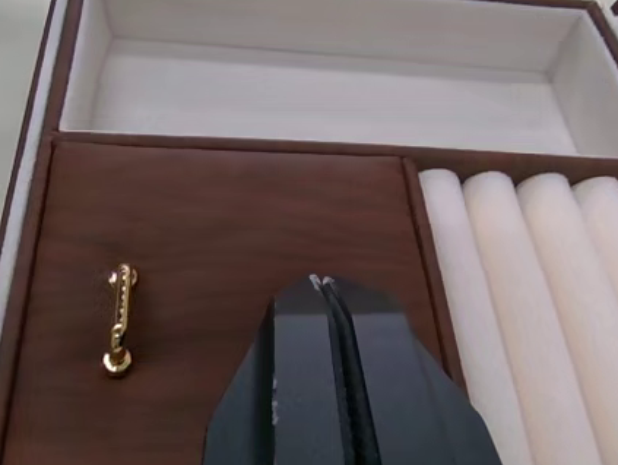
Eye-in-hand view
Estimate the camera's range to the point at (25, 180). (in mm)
I'd estimate 112 mm.
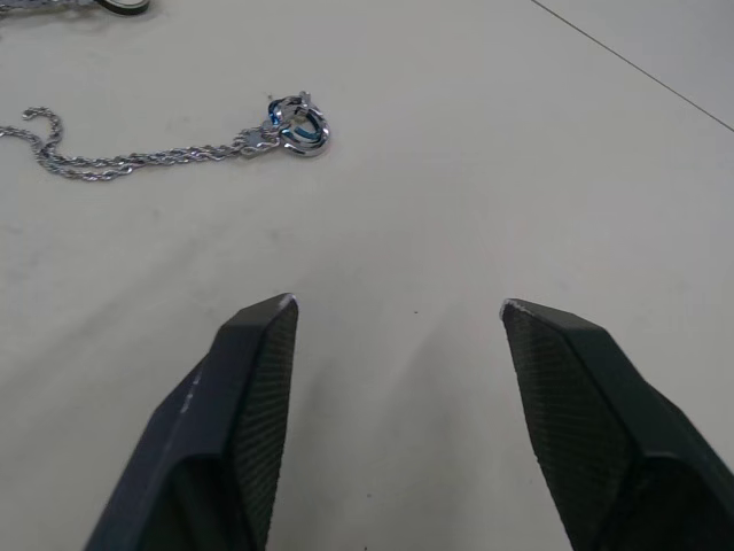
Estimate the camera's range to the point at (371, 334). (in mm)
I'd estimate 139 mm.
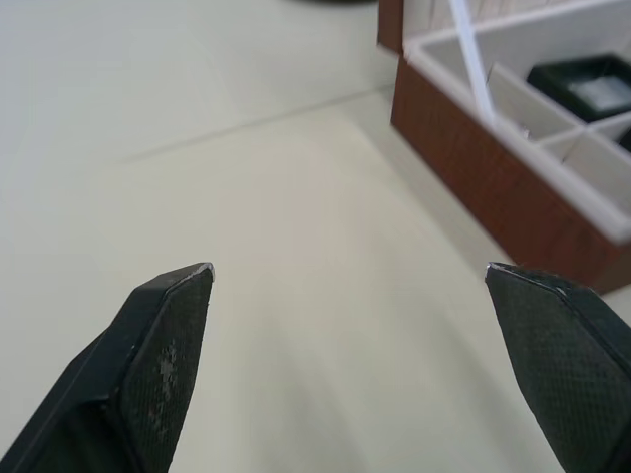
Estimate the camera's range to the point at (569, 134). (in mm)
I'd estimate 227 mm.
